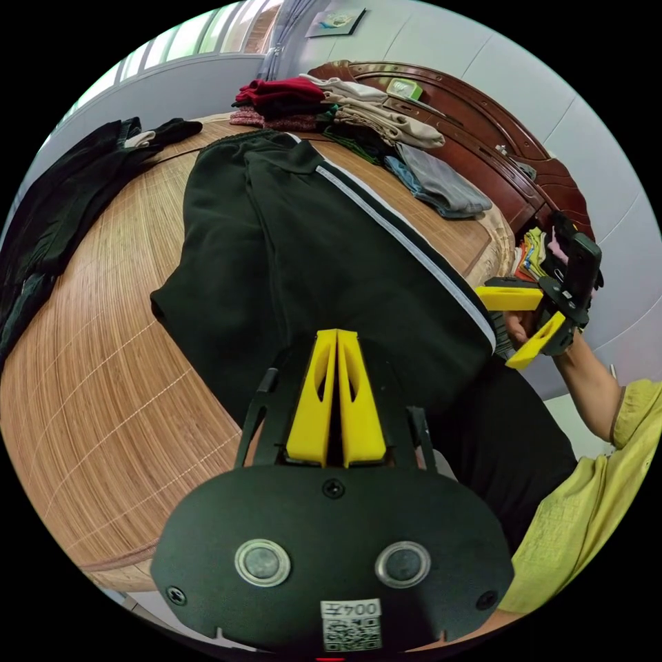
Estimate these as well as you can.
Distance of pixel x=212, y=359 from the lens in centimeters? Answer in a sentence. From where the picture was taken, pixel x=212, y=359 is about 14.4 cm away.
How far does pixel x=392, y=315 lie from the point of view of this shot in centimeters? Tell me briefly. The camera's distance to pixel x=392, y=315 comes out to 20.5 cm.
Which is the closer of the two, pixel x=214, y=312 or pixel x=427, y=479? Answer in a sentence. Looking at pixel x=214, y=312 and pixel x=427, y=479, the camera sits closer to pixel x=427, y=479.
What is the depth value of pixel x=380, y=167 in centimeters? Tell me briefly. The range from the camera to pixel x=380, y=167 is 58.4 cm.
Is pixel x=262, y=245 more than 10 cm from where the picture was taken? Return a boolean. true
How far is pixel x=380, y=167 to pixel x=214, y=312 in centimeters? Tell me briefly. distance from pixel x=380, y=167 to pixel x=214, y=312 is roughly 83.2 cm
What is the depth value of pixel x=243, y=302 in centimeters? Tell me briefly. The depth at pixel x=243, y=302 is 17.5 cm.
